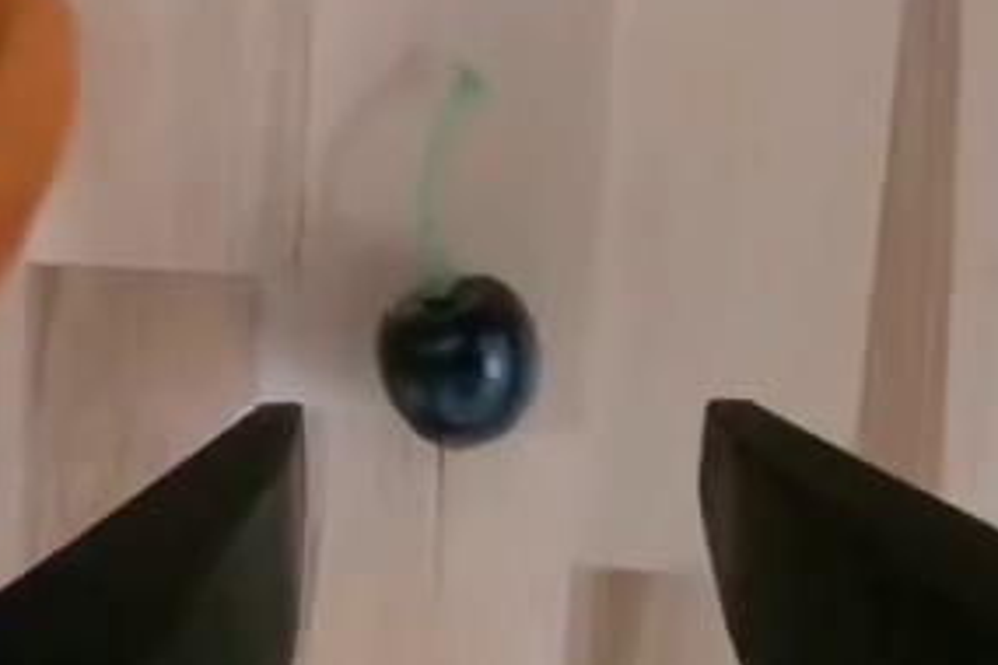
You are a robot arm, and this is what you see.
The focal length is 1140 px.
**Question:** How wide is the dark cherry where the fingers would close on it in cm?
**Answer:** 2.4 centimeters

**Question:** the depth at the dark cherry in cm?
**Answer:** 16.4 centimeters

